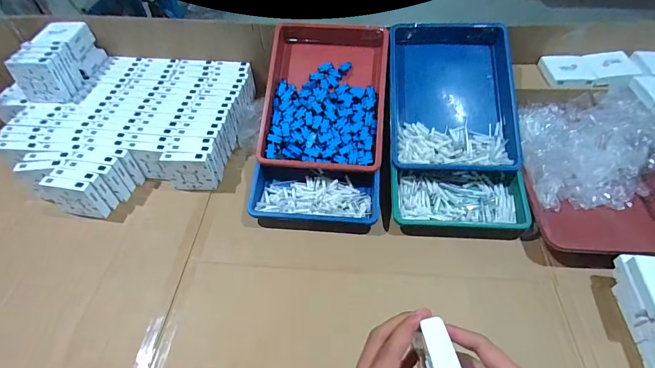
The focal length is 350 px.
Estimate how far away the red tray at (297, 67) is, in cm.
70.5
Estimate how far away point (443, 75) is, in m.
0.668
